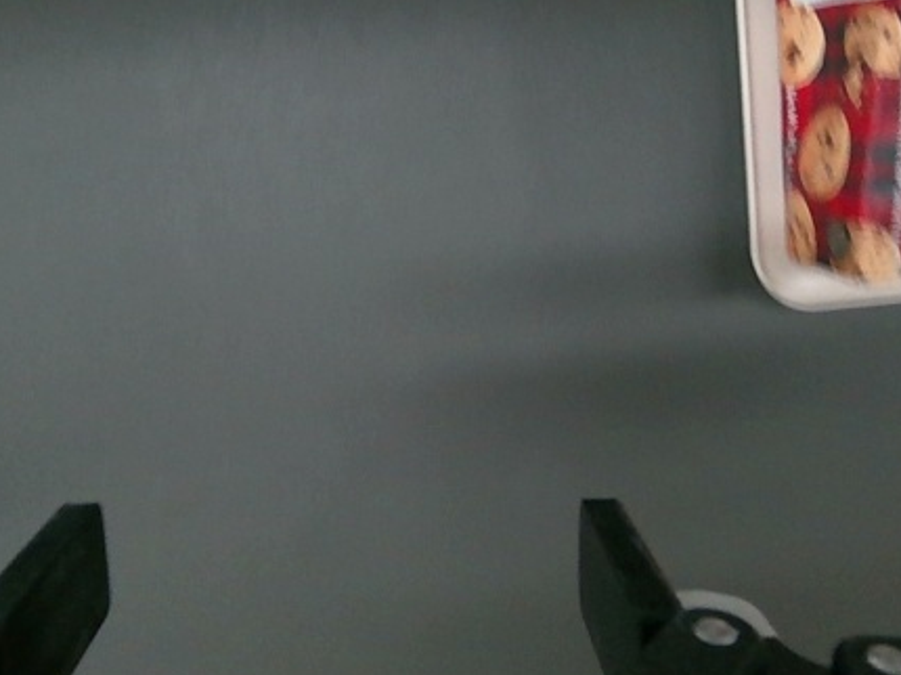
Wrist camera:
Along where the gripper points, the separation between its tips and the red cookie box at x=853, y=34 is 10 inches.
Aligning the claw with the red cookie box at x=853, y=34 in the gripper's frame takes 10 inches right and 5 inches up.
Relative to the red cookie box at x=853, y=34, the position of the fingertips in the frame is lower.
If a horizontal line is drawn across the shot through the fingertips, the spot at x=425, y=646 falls below it.
